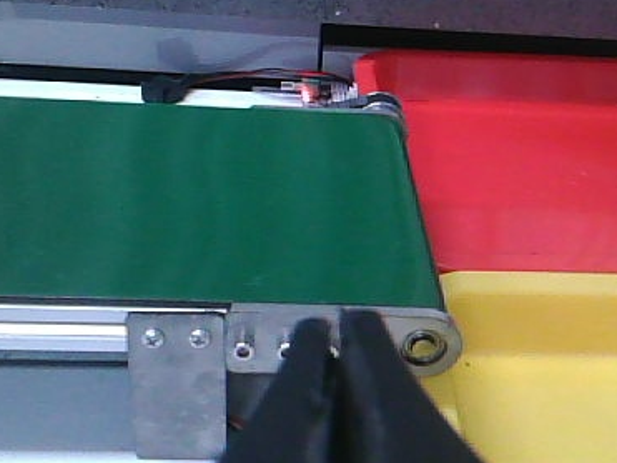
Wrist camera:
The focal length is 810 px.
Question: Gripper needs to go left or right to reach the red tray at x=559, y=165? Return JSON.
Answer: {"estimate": "right"}

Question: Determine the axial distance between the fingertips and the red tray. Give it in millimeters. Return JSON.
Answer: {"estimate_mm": 393}

